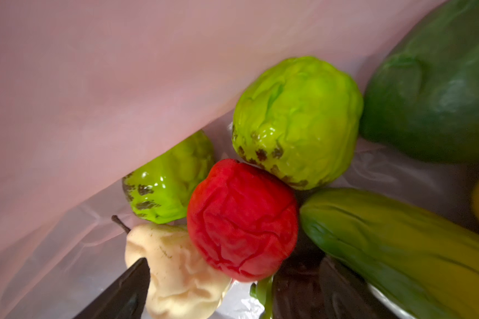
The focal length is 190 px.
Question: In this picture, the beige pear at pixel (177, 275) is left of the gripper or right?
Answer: Left.

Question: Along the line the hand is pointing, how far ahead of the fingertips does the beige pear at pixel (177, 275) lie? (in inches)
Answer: 0.7 in.

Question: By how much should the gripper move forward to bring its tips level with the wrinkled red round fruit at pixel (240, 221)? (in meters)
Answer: 0.014 m.

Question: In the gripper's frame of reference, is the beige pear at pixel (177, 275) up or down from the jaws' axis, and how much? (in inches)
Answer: Down by 1.3 in.

